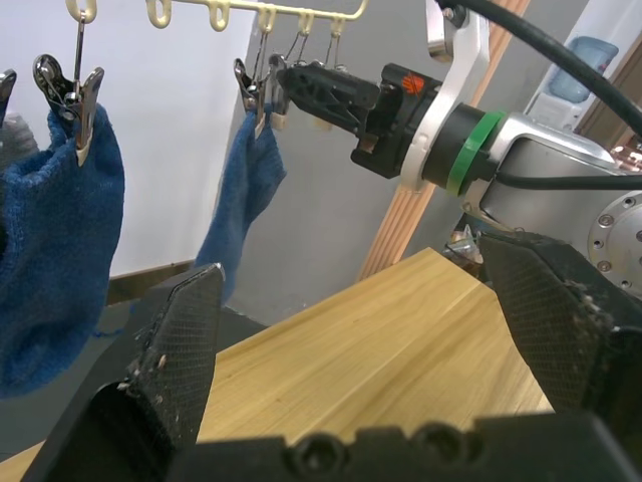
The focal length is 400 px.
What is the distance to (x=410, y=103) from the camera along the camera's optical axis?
21.2cm

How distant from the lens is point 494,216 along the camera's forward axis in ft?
0.69

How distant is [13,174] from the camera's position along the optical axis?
0.540 ft

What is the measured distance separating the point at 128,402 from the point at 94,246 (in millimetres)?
205

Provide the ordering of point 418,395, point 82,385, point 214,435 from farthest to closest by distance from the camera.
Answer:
point 418,395 > point 214,435 > point 82,385

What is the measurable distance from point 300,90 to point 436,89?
0.251 ft

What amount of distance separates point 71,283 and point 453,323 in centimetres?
41.1

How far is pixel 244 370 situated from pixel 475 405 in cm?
22.9

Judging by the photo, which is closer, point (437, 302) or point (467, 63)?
point (467, 63)

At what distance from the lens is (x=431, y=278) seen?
571 millimetres

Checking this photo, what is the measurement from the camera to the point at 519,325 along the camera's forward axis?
0.09 m

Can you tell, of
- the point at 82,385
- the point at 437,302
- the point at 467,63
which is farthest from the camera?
the point at 437,302

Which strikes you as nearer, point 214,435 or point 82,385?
point 82,385

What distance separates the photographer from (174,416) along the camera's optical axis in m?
0.07

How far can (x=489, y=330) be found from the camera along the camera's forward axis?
19.73 inches

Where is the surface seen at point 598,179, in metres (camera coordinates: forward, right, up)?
(0.174, 0.120, 0.026)

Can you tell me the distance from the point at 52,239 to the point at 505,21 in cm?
23.5

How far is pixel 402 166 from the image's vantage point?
0.720ft

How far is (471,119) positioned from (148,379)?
0.632 ft

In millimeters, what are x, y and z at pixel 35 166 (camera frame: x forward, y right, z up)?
(176, -132, 33)

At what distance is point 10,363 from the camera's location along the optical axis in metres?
0.23

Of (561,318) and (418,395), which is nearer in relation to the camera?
(561,318)

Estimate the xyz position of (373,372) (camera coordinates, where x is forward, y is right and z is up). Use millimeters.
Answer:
(375, 45, -127)
